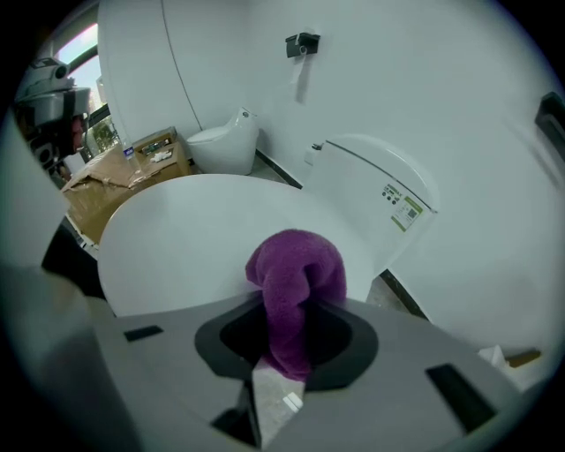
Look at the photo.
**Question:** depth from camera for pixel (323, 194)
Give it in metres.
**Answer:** 0.447 m

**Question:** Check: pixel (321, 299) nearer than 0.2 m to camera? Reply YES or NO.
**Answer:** YES

